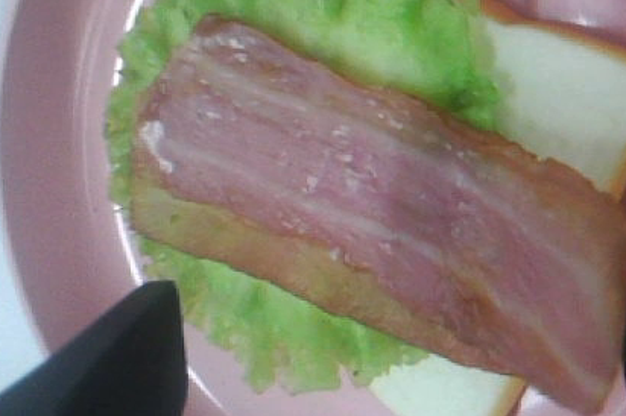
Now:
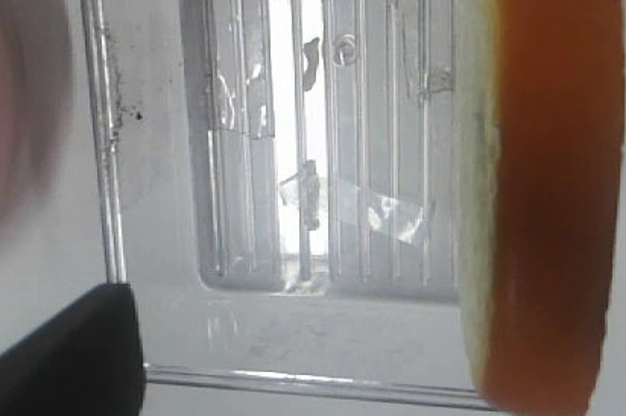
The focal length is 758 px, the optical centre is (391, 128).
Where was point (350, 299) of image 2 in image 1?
out of view
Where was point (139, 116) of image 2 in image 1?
out of view
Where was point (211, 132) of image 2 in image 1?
out of view
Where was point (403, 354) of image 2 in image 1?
out of view
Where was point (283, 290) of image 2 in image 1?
out of view
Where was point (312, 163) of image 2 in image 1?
out of view
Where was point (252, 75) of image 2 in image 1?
out of view
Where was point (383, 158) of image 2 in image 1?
out of view
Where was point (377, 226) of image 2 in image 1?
out of view
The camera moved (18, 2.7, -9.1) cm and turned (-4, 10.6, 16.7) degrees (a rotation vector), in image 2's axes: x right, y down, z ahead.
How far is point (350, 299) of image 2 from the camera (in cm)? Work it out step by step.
Match in image 1: out of view, so can't triangulate
Depth: about 27.9 cm
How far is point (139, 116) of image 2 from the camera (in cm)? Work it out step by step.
Match in image 1: out of view, so can't triangulate
Depth: about 27.8 cm
